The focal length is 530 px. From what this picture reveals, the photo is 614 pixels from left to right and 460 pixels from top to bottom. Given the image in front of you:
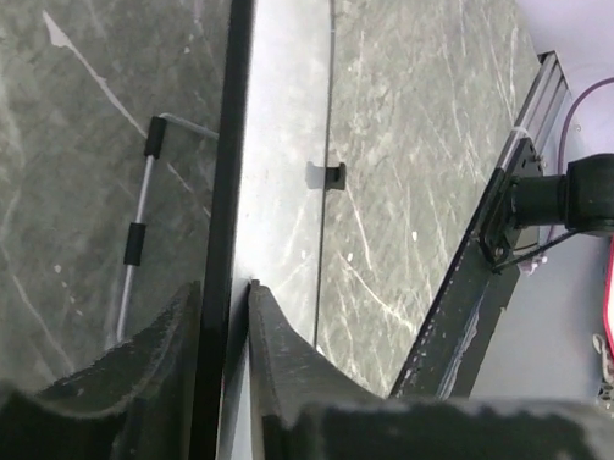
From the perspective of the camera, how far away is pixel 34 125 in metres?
0.28

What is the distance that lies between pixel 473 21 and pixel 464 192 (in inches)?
8.47

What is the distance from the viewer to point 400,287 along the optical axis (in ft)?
1.76

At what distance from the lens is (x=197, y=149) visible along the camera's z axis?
1.195 ft

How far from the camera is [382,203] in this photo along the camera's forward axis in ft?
1.71

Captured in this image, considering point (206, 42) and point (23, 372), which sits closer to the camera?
point (23, 372)

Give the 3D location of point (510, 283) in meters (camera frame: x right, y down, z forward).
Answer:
(0.261, 0.070, 0.713)

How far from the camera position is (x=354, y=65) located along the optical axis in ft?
1.63

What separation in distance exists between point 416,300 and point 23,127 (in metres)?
0.41

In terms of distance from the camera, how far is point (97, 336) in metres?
0.30

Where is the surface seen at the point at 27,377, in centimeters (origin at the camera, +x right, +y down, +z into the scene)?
(-15.4, 8.2, 27.4)

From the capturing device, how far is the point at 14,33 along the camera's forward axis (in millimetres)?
276

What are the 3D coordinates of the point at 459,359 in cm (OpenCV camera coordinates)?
(16.8, 14.4, 60.7)

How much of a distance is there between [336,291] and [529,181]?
0.36 m

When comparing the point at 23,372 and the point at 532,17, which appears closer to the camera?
the point at 23,372

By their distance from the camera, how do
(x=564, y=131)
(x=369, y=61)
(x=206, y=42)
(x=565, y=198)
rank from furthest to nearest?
(x=564, y=131) → (x=565, y=198) → (x=369, y=61) → (x=206, y=42)

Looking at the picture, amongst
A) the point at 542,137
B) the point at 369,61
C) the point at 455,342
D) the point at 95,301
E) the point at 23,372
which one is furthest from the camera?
the point at 542,137

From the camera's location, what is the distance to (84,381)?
76 mm

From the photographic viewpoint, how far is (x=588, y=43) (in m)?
0.82

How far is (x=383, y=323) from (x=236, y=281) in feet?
1.34

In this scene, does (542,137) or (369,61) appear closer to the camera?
(369,61)

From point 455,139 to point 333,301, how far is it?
27.6 centimetres

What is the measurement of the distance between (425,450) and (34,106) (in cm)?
30.9
